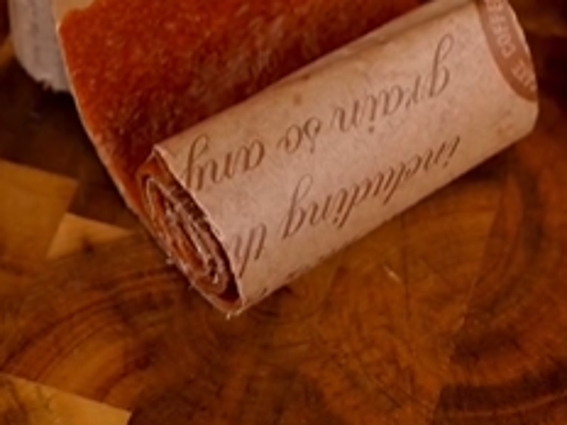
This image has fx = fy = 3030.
Q: What distance separates the unrolled fruit leather sheet at (x=340, y=147) from the camera? (Unit: millimeters)
A: 402 millimeters or so.
